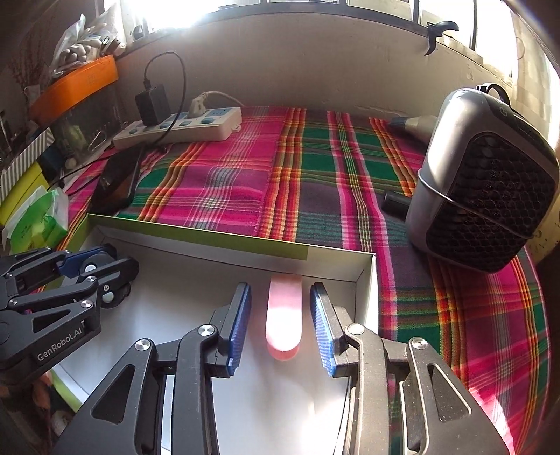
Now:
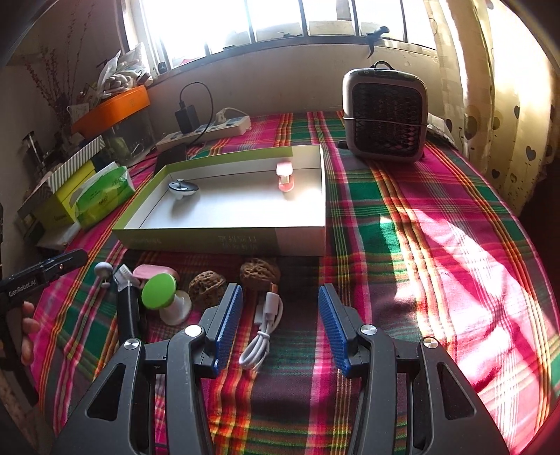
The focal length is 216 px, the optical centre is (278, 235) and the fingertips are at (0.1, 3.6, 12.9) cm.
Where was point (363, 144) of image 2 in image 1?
[438, 240]
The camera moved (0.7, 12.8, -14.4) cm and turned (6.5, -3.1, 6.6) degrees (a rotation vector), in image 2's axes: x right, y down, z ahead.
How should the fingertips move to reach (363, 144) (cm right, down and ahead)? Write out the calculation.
In image 1: (438, 240)
Lens distortion: too large to triangulate
Estimated depth: about 26.2 cm
Right of the camera: about 11.6 cm
Down from the camera: about -12.4 cm
Offset = (right, down, depth) - fingertips = (11.6, -12.4, 26.2) - (0.1, 3.6, 12.9) = (11.5, -16.0, 13.3) cm
Is that point where the fingertips would close? no
